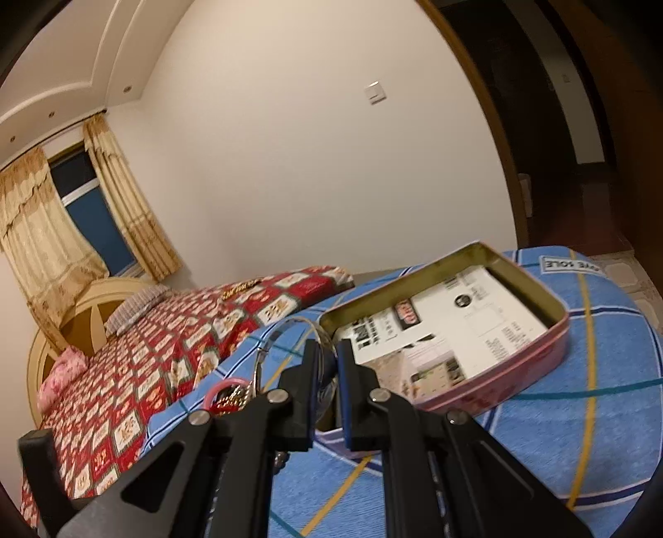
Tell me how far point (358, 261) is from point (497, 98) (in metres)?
1.823

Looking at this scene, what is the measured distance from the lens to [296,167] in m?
1.397

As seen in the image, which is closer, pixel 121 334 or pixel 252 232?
pixel 121 334

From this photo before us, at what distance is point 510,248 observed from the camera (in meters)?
1.043

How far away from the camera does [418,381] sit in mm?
196

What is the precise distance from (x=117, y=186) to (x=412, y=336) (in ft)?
8.294

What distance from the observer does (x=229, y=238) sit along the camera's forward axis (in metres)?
2.118

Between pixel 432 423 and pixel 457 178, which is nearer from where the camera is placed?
pixel 432 423

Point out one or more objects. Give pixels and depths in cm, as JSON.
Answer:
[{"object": "pink tin", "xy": [518, 373], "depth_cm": 12.3}]

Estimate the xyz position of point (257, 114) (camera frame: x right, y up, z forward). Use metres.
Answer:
(-0.410, 1.038, 1.272)

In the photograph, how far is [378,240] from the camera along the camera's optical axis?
4.712 ft

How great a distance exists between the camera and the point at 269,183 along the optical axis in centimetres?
155.6

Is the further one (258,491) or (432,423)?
(432,423)

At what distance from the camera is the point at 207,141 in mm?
1564

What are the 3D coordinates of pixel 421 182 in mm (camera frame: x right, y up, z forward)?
(477, 494, 1107)

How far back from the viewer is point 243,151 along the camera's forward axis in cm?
149.0

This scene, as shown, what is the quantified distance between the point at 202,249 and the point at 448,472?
253.2 cm

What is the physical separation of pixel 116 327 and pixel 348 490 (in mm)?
1908
